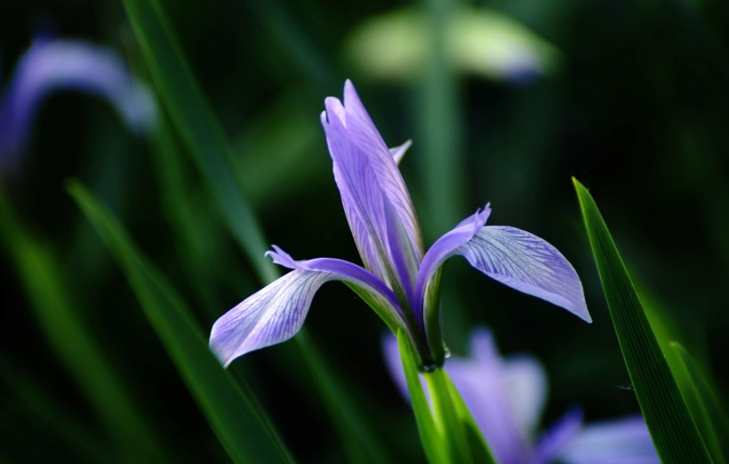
Looking at the iris petal at <368, 184>, how wide is it?
Answer:
about 11mm
i wonder if the purple iris flower at <391, 253> is wider than 30mm
Answer:
yes
Depth to the iris petal at <368, 184>, please.
Answer:
about 221mm
How much distance separates the camera from the purple iris flower at <391, 253>?
Answer:
about 226mm
What's the white-striped petal at <293, 305>'s width?
Answer:
about 14mm
